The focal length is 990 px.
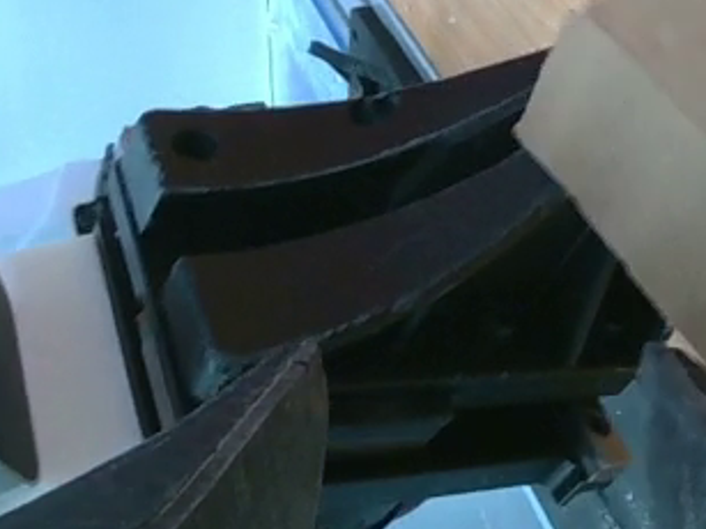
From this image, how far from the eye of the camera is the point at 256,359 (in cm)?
14.8

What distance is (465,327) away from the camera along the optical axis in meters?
0.174

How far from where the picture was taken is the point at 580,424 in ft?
0.643

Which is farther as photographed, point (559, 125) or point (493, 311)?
point (493, 311)

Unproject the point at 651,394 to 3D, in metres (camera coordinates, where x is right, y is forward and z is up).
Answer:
(0.040, 0.127, -0.017)

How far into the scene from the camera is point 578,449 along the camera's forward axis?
196mm

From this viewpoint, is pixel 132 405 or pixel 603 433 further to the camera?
pixel 603 433

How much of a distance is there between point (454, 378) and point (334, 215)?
36 millimetres

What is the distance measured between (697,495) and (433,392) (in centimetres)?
7.4

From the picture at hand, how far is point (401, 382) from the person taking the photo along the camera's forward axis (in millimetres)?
166

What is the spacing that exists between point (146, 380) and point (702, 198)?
97mm

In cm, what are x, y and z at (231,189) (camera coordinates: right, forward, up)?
(-2.0, 17.0, 1.3)

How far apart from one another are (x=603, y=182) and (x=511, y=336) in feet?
0.207

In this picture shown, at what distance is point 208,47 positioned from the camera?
2.465 ft

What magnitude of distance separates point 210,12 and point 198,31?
1.7 cm

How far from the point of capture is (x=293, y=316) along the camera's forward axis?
0.505ft

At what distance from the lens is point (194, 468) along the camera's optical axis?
0.316 ft

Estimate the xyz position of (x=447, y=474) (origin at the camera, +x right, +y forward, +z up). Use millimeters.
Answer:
(18, 184, -39)

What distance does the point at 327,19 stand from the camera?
23.25 inches

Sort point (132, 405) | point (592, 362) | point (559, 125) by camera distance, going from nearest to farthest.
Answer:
point (559, 125)
point (132, 405)
point (592, 362)

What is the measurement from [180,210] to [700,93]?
9.3 cm

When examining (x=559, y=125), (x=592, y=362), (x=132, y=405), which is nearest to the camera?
(x=559, y=125)
